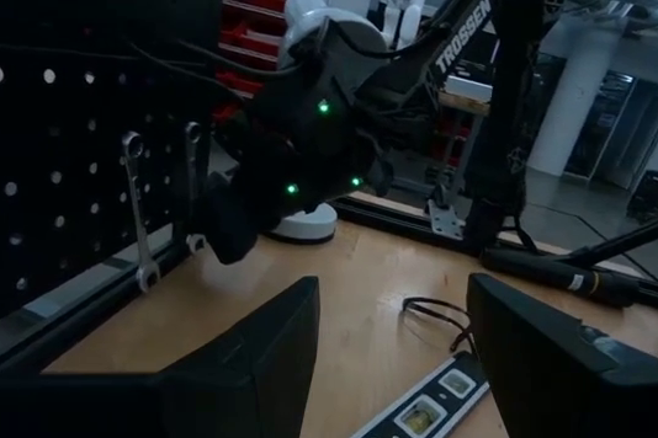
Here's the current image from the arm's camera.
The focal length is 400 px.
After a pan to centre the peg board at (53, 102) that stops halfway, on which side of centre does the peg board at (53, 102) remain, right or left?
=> left
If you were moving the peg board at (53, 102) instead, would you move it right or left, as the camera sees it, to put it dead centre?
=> right
